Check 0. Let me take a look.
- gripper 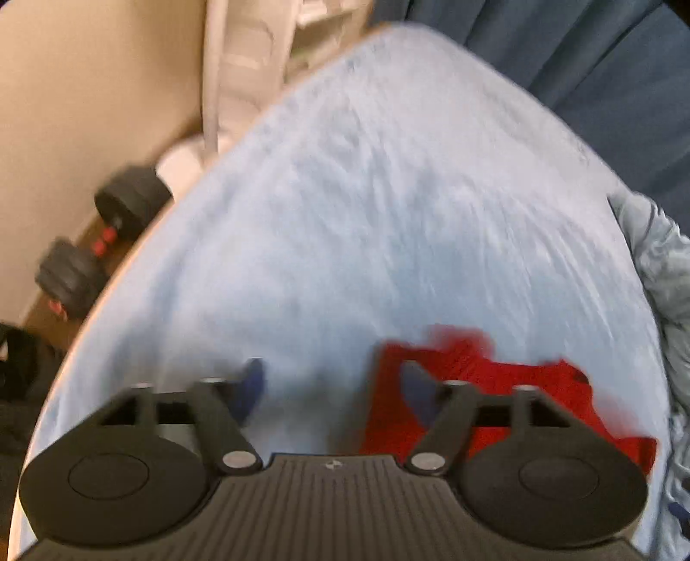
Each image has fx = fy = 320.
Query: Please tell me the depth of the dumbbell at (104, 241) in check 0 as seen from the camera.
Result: ~579 millimetres
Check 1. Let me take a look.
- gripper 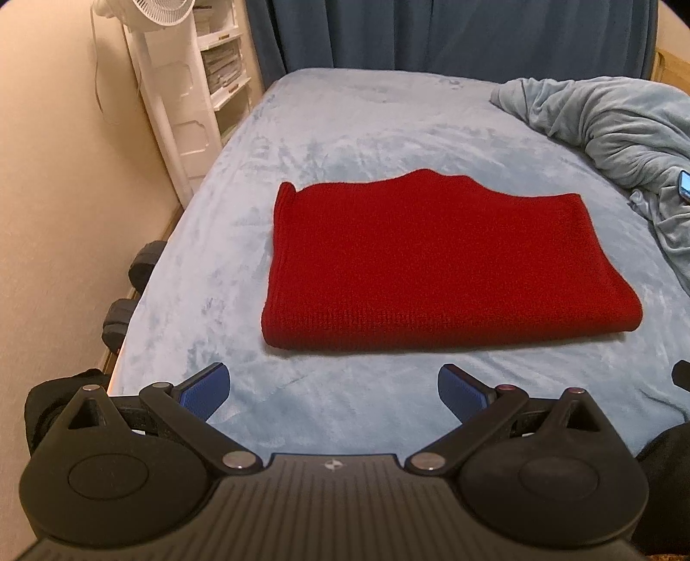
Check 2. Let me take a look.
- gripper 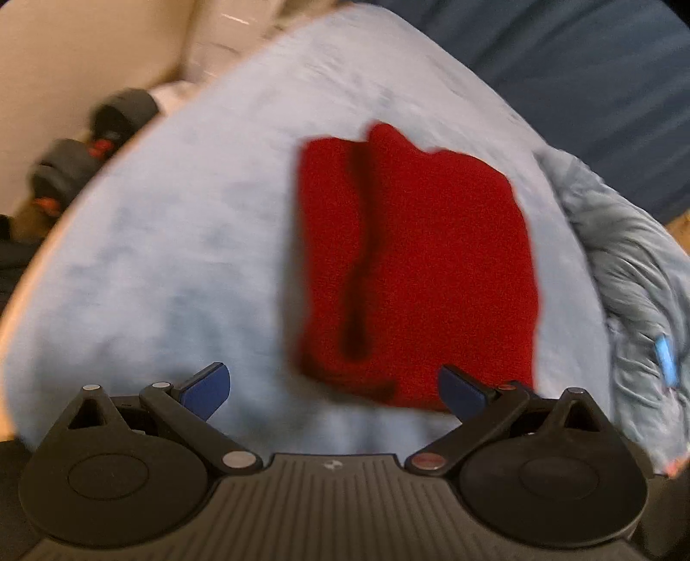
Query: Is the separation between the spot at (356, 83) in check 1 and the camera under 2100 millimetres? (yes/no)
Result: yes
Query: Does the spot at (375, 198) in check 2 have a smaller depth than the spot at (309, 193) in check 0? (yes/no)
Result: yes
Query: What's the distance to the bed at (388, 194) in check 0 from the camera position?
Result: ~357 millimetres
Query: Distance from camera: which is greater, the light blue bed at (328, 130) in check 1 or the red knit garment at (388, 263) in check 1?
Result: the light blue bed
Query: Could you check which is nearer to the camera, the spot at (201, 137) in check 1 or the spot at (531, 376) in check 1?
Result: the spot at (531, 376) in check 1
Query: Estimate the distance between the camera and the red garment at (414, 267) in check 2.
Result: ~229 millimetres
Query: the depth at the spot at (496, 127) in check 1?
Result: ~773 millimetres
